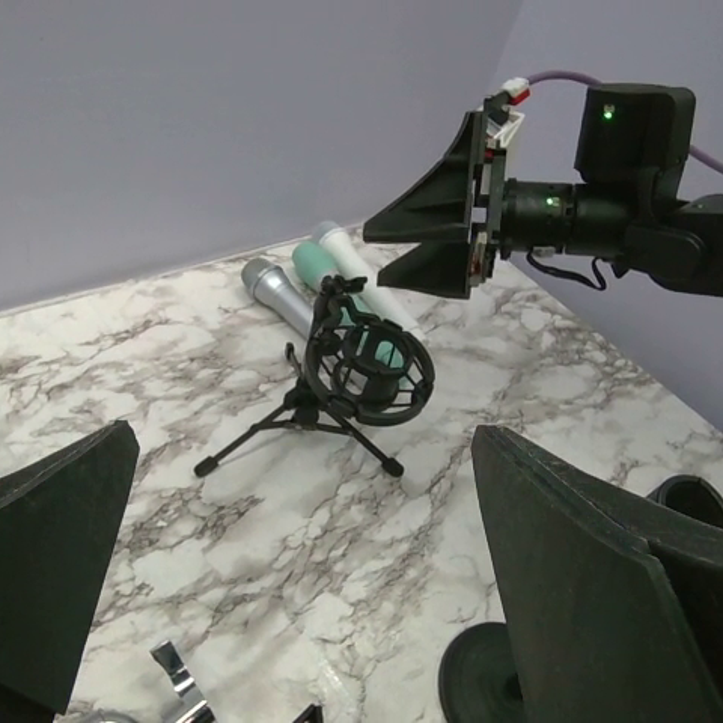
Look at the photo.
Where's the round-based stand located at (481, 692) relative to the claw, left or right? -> Right
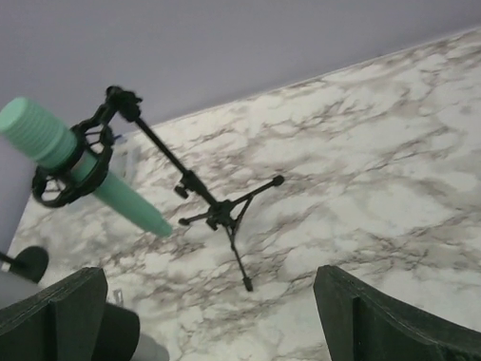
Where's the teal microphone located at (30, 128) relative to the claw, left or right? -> Left
